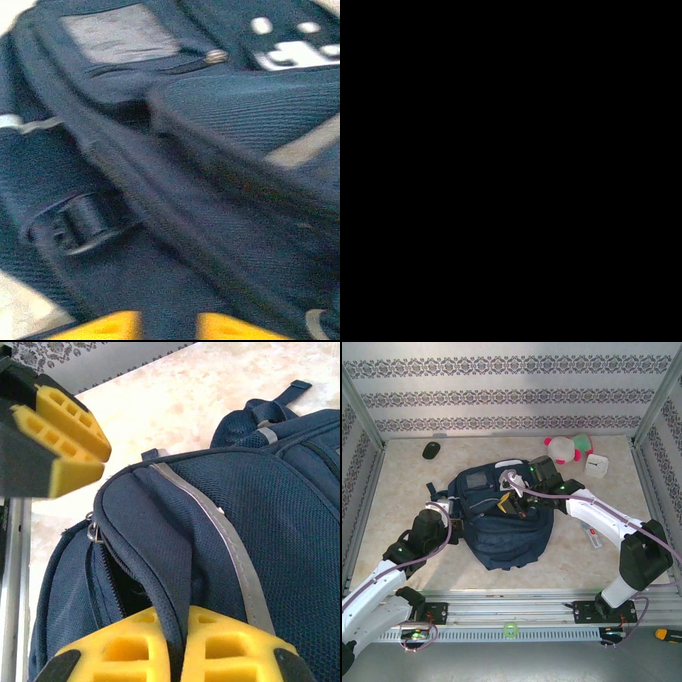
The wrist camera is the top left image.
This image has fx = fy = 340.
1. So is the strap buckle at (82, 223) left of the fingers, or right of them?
left
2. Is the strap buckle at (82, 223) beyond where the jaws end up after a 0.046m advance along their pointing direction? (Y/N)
Y
